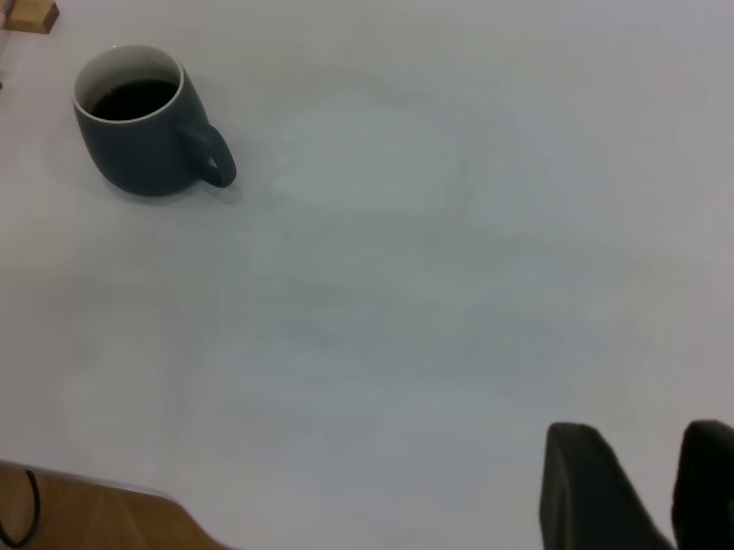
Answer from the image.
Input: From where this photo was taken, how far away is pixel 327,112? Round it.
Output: 63 cm
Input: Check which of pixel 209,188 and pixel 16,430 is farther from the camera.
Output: pixel 209,188
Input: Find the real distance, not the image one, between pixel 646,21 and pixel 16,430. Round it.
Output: 67 cm
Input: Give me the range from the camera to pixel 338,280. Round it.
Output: 54 cm
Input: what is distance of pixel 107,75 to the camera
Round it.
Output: 55 cm
